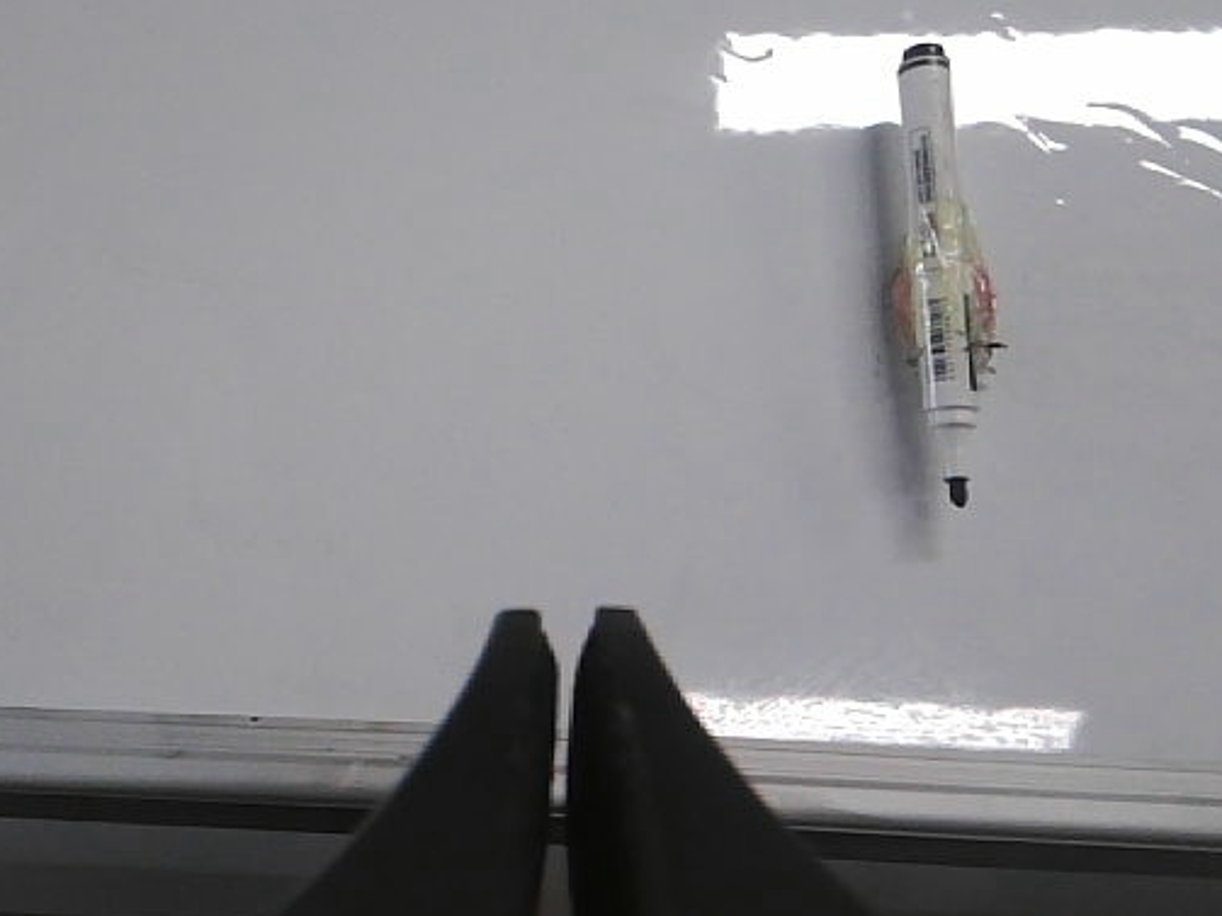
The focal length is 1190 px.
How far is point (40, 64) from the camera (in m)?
0.385
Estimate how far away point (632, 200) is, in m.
0.371
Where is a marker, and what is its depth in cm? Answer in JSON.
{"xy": [943, 295], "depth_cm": 34.4}
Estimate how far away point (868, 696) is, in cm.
32.3
